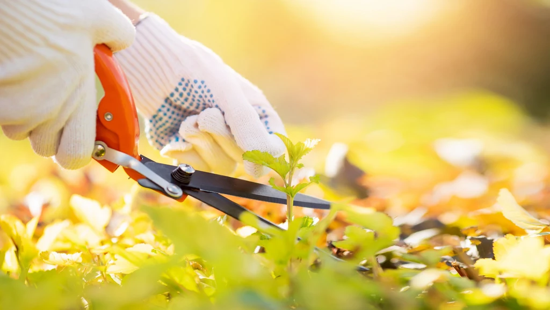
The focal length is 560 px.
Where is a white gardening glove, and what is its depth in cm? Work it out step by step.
Pixel: (197, 102)
Endpoints: (134, 44), (265, 169)
Size in pixels = sqrt((265 - 134)^2 + (169 - 44)^2) = 181 px
Real size ≈ 18.3 cm
Distance = focal length * real size / size in pixels = 560 * 18.3 / 181 = 56.6 cm
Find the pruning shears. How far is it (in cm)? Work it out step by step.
Pixel: (163, 174)
Endpoints: (99, 108), (365, 268)
Size in pixels = sqrt((365 - 99)^2 + (268 - 108)^2) = 310 px
Real size ≈ 27.1 cm
Distance = focal length * real size / size in pixels = 560 * 27.1 / 310 = 49.0 cm
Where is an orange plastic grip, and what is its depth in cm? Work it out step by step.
Pixel: (115, 108)
Endpoints: (105, 44), (132, 177)
Size in pixels = sqrt((132 - 105)^2 + (177 - 44)^2) = 136 px
Real size ≈ 11.9 cm
Distance = focal length * real size / size in pixels = 560 * 11.9 / 136 = 49.0 cm
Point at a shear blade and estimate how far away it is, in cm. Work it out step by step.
Pixel: (231, 187)
Endpoints: (142, 161), (328, 205)
Size in pixels = sqrt((328 - 142)^2 + (205 - 161)^2) = 191 px
Real size ≈ 16.7 cm
Distance = focal length * real size / size in pixels = 560 * 16.7 / 191 = 49.0 cm
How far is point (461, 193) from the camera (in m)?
0.597
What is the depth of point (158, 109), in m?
0.581
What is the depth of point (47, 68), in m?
0.457
